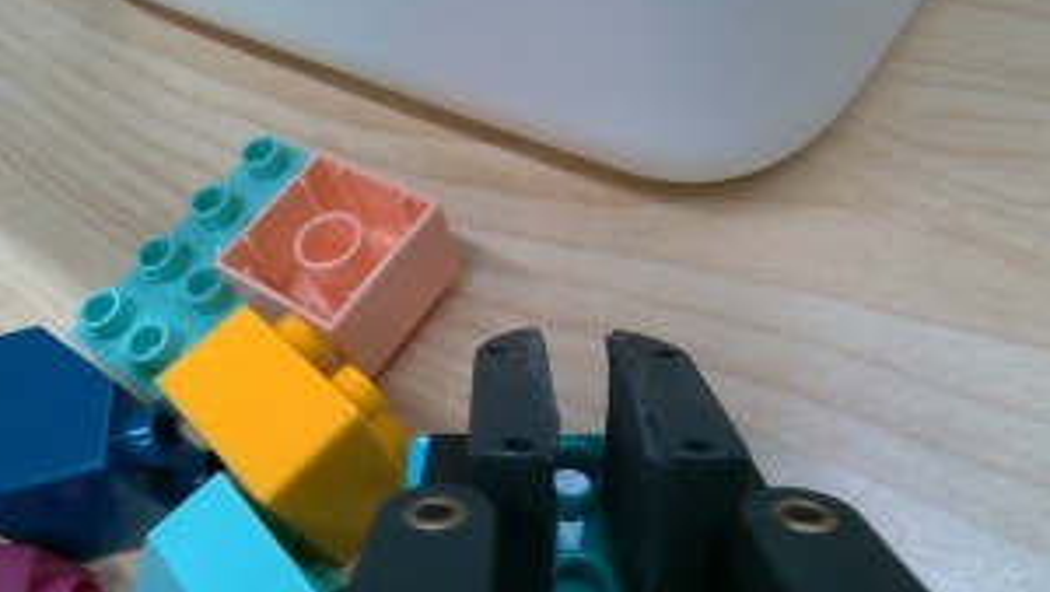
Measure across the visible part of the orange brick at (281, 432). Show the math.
Actual span ~ 2.0 cm
Edges: (240, 485), (327, 375)
Apparent span = sqrt((327 - 240)**2 + (485 - 375)**2) = 140 px
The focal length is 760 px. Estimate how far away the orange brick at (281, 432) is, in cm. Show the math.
Depth = focal length * actual span / apparent span = 760 * 2.0 / 140 = 10.9 cm
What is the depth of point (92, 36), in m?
0.231
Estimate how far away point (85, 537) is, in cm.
13.0
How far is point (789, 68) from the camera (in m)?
0.126
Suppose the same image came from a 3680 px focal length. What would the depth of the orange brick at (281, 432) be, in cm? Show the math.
Depth = focal length * actual span / apparent span = 3680 * 2.0 / 140 = 52.6 cm
